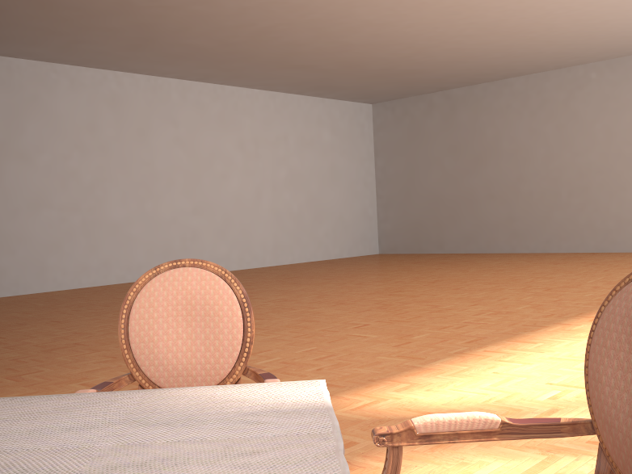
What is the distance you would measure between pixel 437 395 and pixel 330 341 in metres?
1.99

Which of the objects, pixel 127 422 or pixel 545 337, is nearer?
pixel 127 422

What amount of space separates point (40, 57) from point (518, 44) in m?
8.41

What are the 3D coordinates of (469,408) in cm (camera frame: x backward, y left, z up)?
(-372, -80, -89)

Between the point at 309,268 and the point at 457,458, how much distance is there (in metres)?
12.0

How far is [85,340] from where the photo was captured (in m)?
6.66

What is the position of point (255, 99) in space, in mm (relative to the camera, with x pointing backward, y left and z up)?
(-16106, 1352, 3075)

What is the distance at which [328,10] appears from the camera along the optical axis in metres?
10.4

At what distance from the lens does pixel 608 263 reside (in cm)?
1244

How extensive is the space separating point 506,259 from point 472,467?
12.3 metres

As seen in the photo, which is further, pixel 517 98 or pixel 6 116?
pixel 517 98

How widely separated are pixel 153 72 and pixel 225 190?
294 cm

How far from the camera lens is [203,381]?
78.6 inches

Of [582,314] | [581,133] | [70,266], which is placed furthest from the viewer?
[581,133]

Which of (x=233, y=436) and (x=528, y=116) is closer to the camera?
(x=233, y=436)

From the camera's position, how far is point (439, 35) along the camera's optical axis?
12.2m

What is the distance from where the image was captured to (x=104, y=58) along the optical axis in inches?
490

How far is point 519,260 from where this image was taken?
46.9ft

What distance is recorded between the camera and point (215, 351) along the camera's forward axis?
1990 millimetres

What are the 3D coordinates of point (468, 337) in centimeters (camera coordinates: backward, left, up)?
(-587, -124, -82)

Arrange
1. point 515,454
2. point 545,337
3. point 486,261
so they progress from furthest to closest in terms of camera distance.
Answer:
point 486,261, point 545,337, point 515,454

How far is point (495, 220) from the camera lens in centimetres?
1696

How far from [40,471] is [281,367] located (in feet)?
13.1
